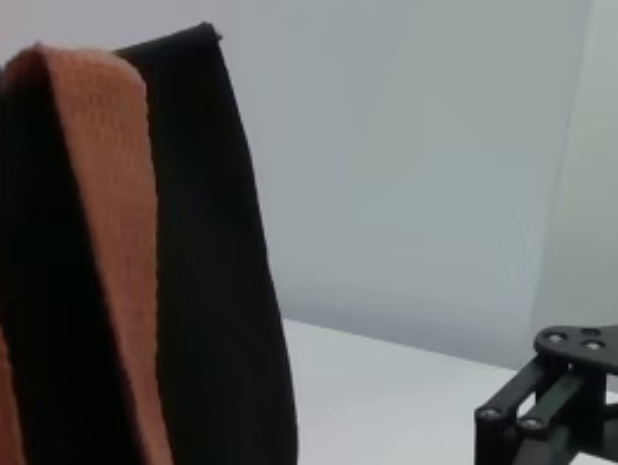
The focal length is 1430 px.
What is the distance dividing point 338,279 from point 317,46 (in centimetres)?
13.9

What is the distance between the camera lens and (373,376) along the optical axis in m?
0.76

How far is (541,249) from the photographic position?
0.82m

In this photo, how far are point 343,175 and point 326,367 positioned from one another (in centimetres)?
13.1

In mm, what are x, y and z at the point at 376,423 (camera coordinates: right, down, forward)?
(32, 90, 684)

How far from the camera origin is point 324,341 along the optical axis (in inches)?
32.10

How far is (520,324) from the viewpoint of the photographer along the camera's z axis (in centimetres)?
83.3

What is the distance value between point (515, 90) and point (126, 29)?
0.759ft

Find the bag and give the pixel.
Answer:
(166, 326)

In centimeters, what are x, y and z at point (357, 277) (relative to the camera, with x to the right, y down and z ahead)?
(2.8, 2.6, 85.0)

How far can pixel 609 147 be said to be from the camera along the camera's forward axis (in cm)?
166.1

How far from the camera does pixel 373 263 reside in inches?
33.34

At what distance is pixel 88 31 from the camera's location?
2.788 ft

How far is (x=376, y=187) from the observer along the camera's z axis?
84.0 centimetres
